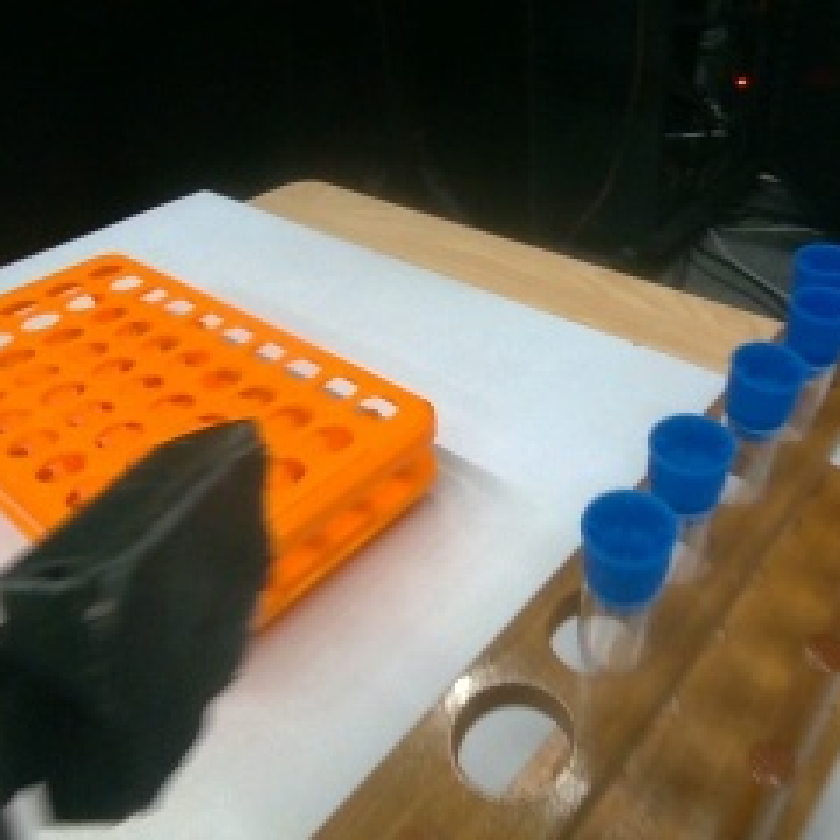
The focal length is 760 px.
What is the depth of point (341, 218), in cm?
60.4
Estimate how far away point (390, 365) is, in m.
0.40
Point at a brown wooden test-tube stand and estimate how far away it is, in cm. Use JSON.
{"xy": [691, 754], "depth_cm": 21.2}
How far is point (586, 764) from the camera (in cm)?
13.8
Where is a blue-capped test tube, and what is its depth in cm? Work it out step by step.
Location: (628, 523)
Endpoints: (587, 580), (664, 582)
Span in the image = √((664 - 587)² + (582 - 580)²) = 77 px
True span ≈ 1.3 cm
Distance = focal length × true span / span in the image = 760 × 1.3 / 77 = 12.8 cm
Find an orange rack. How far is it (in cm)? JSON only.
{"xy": [96, 362], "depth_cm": 32.4}
